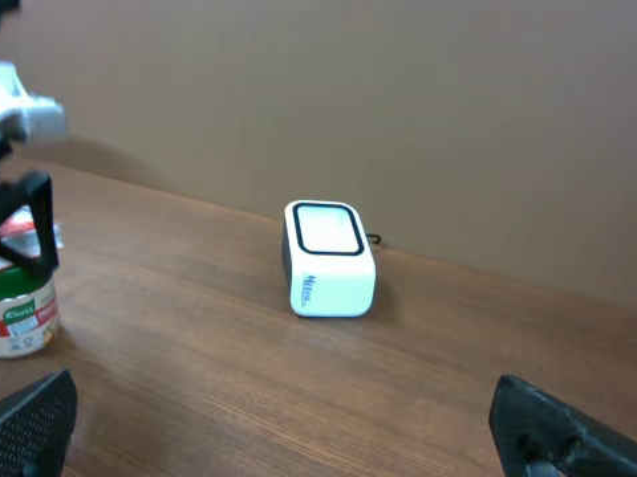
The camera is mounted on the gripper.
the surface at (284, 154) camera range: 64 cm
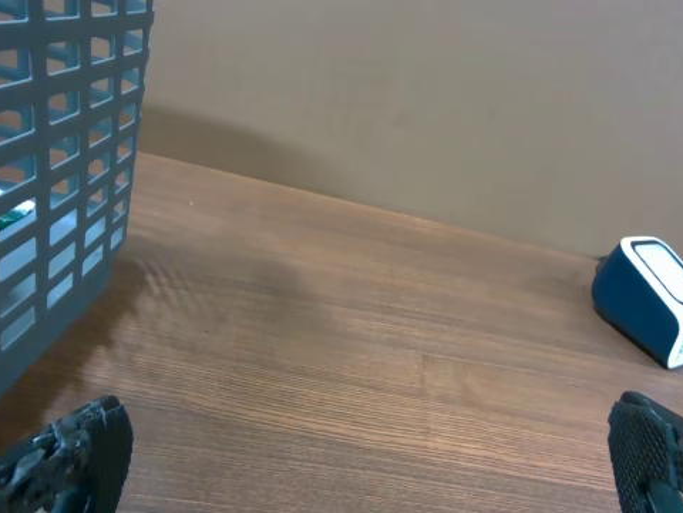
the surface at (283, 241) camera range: 49 cm
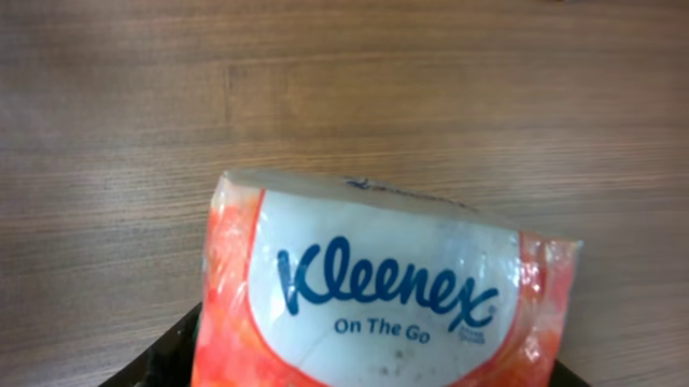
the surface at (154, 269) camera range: 22 cm
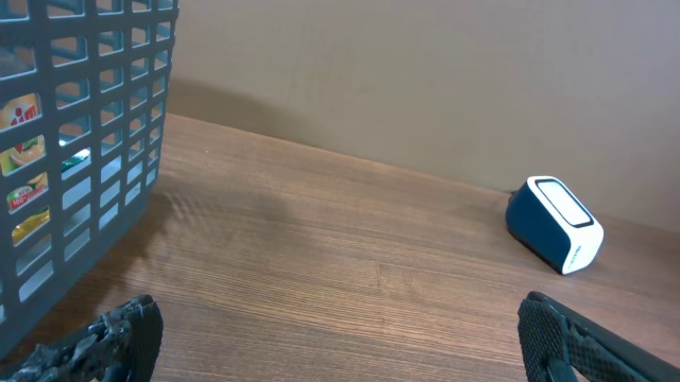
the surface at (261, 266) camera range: 34 cm
